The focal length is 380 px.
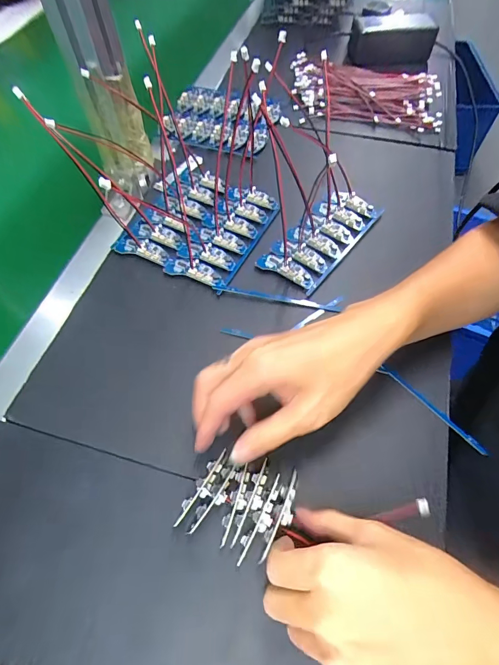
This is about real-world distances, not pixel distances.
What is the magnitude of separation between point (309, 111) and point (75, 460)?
547 mm

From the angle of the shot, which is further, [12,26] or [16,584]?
[12,26]

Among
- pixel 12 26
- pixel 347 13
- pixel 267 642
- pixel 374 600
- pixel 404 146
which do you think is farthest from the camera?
pixel 12 26

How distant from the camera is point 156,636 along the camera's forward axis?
0.824 ft

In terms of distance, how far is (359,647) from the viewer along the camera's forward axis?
0.18m

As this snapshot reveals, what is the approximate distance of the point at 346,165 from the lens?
497 millimetres

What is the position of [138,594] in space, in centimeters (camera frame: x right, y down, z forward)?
(-7.8, 18.4, 26.4)

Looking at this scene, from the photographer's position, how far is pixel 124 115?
387 millimetres

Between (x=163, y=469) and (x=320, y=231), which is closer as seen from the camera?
(x=163, y=469)

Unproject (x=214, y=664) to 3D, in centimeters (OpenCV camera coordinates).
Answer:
(-2.3, 21.3, 24.2)

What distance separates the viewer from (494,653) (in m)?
0.17

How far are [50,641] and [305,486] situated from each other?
199 mm

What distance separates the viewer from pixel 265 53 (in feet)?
2.53

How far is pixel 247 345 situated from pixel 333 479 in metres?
0.13

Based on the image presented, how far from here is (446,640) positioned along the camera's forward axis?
17.5cm

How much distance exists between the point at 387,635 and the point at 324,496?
0.363 ft

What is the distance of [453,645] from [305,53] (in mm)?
708

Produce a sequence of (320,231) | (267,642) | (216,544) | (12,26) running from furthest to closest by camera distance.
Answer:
1. (12,26)
2. (320,231)
3. (216,544)
4. (267,642)

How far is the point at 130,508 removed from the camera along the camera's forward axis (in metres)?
0.29

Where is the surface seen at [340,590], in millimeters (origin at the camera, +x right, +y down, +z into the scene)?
(46, 131, 192)

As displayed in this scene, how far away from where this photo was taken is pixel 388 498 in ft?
0.94

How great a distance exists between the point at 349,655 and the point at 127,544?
169 millimetres
